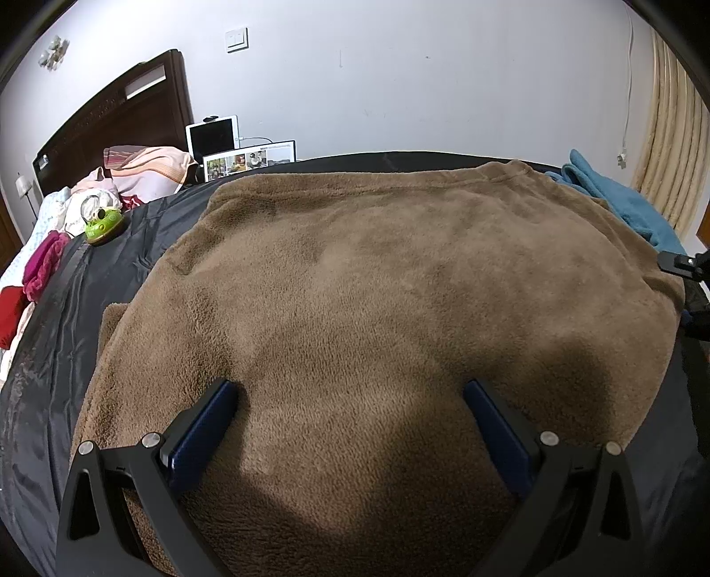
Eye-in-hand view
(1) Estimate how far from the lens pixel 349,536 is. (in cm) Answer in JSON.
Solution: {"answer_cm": 6.3}
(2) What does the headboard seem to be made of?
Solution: It seems to be made of dark wood.
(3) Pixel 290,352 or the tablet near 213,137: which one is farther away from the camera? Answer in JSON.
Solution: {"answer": "tablet near 213,137"}
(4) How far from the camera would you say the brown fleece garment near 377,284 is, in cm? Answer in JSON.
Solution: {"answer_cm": 13.7}
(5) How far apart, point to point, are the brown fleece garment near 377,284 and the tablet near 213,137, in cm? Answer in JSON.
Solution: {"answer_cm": 88.1}
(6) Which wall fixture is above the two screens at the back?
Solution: A white light switch is on the wall above the two screens.
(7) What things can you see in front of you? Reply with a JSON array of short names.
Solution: ["brown fleece fabric", "bed", "dark headboard", "two screens", "green object", "blue cloth", "pile of fabrics", "light switch", "beige curtain", "gripper jaws"]
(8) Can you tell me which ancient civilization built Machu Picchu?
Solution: Machu Picchu was built by the Inca civilization in the 15th century.
